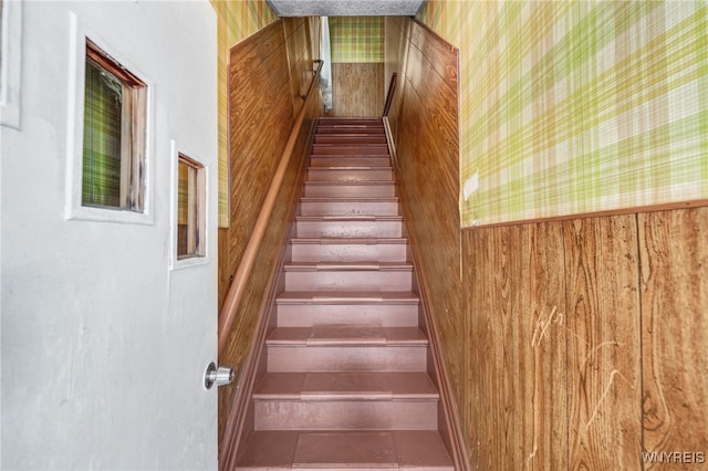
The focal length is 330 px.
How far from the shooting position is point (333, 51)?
18.9 ft

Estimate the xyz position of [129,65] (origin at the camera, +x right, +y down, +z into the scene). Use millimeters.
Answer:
(-356, -270, 518)

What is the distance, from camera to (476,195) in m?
1.16

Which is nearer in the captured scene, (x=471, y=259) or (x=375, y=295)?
(x=471, y=259)

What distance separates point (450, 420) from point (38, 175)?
1552 millimetres

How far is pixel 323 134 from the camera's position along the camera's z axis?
429 centimetres

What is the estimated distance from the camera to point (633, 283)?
536 mm

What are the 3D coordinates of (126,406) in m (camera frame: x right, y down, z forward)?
(-0.35, 0.26, 0.50)

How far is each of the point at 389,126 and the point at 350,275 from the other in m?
2.53

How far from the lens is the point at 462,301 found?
1.31 m

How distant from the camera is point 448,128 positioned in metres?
1.47

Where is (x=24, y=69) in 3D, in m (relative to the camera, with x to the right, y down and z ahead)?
(-0.34, -0.17, 0.34)

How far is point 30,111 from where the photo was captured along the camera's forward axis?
346 millimetres

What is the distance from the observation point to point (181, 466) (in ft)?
2.21

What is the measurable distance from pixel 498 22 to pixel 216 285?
44.2 inches

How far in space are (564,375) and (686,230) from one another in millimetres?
388

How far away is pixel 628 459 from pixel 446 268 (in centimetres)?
103

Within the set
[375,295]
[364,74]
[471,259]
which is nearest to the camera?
[471,259]

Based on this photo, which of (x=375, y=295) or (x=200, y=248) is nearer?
(x=200, y=248)

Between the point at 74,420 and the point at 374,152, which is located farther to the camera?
the point at 374,152

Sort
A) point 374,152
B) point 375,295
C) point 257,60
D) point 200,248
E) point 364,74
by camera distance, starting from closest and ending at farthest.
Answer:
point 200,248 → point 257,60 → point 375,295 → point 374,152 → point 364,74

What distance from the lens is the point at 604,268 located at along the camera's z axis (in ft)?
1.96

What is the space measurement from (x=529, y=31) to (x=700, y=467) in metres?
0.91
